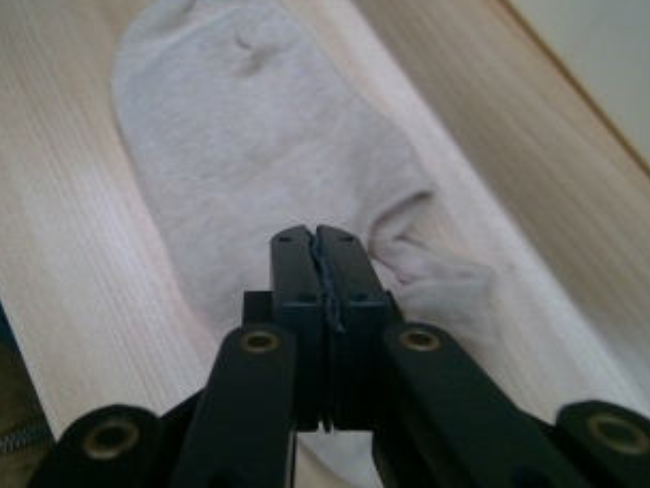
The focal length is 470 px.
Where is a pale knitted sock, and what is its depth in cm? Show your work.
Pixel: (266, 150)
Endpoints: (169, 249), (382, 118)
Apparent span = √((382 − 169)² + (249 − 118)²) = 250 px
True span ≈ 8.8 cm
Depth = focal length × true span ÷ apparent span = 470 × 8.8 ÷ 250 = 16.5 cm
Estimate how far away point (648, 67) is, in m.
0.125
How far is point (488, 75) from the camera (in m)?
0.163
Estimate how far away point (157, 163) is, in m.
0.170
